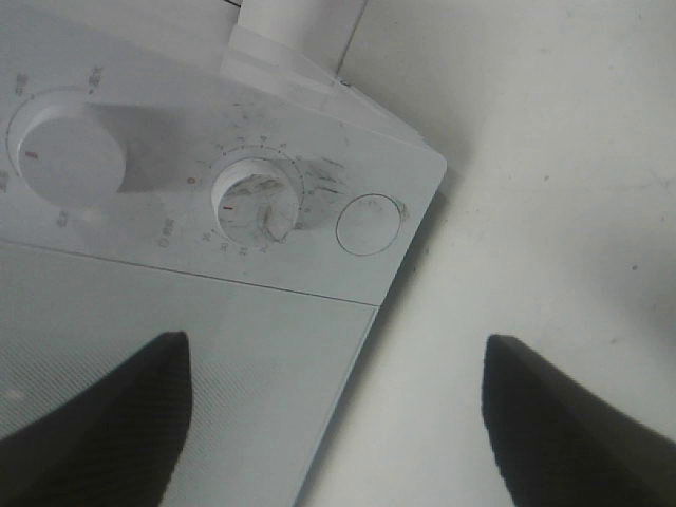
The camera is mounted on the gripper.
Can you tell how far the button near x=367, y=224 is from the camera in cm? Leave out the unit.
27.2
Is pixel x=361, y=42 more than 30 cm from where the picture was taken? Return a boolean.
true
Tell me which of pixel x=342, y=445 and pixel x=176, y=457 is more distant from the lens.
pixel x=342, y=445
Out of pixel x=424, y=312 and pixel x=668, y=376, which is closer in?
pixel x=668, y=376
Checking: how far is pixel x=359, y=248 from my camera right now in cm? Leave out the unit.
27.8
